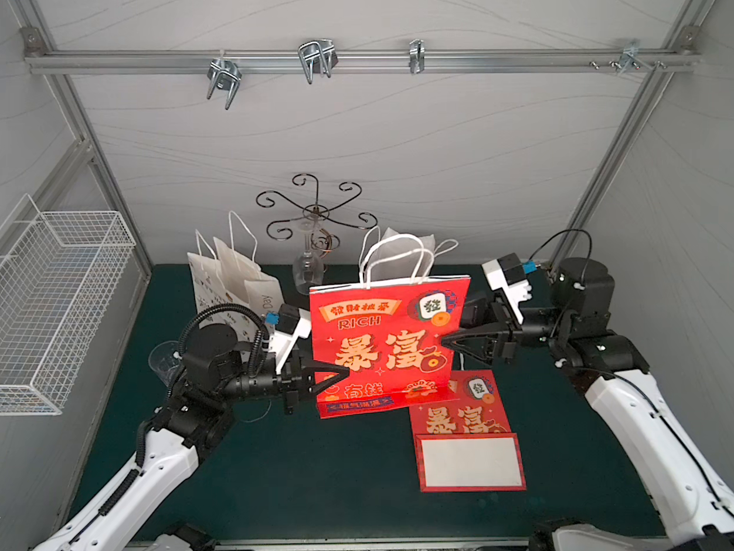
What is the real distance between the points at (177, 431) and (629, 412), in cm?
53.1
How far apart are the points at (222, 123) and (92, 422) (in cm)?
73.7
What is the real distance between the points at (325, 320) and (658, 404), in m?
0.399
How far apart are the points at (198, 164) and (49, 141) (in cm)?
29.0
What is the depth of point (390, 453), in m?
0.886
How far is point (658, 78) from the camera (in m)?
0.851
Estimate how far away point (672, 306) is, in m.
0.836
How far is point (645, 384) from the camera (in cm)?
50.0
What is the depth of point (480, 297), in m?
0.631
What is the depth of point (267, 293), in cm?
87.2
